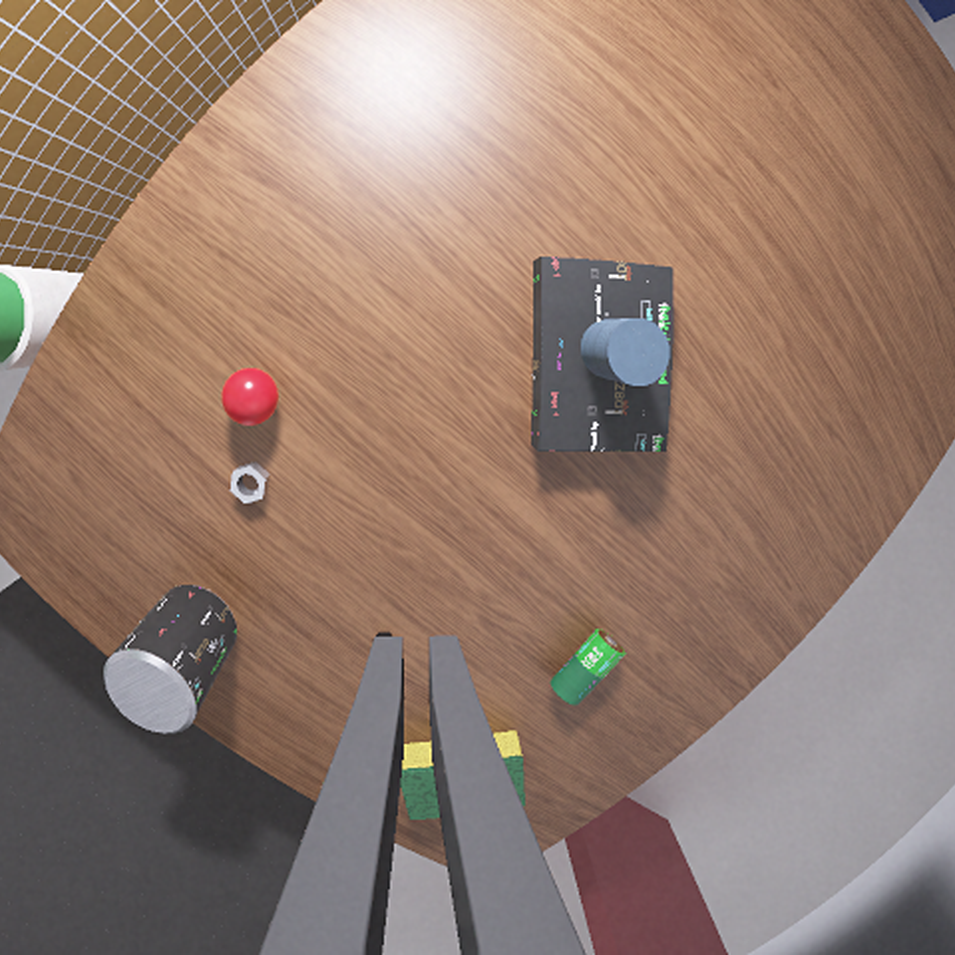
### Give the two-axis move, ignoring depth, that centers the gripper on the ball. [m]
Left 0.107m, up 0.026m

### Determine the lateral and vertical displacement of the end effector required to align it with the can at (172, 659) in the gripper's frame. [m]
Left 0.165m, down 0.137m

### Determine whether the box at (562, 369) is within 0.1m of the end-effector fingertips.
No

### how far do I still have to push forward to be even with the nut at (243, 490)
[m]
Approx. 0.280m

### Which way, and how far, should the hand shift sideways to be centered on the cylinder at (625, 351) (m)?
Right 0.121m

